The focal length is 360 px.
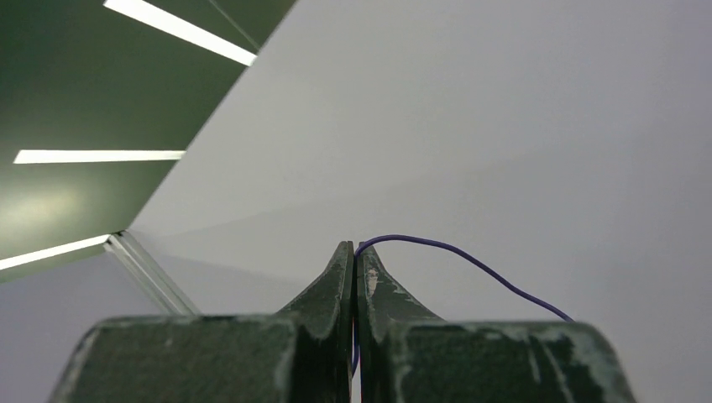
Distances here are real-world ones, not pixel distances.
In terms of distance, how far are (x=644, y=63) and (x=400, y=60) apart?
27.0cm

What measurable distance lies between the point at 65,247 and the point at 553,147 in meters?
2.470

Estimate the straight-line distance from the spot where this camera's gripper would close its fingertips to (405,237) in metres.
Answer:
0.344

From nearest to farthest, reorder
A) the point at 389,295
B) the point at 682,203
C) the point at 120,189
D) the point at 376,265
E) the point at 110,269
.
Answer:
the point at 389,295 → the point at 376,265 → the point at 682,203 → the point at 110,269 → the point at 120,189

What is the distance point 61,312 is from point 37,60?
1.136 meters

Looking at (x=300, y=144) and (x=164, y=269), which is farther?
(x=164, y=269)

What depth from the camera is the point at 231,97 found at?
1.718 ft

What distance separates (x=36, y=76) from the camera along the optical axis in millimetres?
1221

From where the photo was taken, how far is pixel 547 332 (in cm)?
3.3

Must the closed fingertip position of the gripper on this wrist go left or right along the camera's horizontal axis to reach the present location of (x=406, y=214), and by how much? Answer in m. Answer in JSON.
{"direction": "right", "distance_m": 0.062}

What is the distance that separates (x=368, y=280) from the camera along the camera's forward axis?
0.323 feet

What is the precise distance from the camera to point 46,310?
480mm

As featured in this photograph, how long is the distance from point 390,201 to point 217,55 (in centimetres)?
136.4

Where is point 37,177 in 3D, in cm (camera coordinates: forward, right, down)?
(156.1, -141.0, -10.8)

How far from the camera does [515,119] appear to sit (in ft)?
1.435

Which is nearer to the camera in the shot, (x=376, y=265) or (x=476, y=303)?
(x=376, y=265)

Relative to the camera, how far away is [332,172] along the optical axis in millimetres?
505

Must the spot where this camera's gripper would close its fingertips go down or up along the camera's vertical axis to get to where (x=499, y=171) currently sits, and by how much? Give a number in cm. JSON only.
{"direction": "up", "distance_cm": 5.7}

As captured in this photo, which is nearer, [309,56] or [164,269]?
[309,56]

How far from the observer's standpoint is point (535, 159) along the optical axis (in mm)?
439

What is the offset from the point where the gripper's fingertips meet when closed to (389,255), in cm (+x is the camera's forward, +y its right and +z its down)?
(35.7, 4.0, 5.6)

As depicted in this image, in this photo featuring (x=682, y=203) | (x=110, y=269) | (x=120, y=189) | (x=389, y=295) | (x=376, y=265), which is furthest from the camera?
(x=120, y=189)

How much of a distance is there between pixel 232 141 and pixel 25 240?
6.573 feet

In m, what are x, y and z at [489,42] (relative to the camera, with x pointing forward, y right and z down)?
(0.430, 0.152, -0.191)

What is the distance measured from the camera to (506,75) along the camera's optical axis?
43.2 centimetres

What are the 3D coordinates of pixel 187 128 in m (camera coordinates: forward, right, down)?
(1.788, -0.863, -0.369)

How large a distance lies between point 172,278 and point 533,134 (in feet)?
1.926
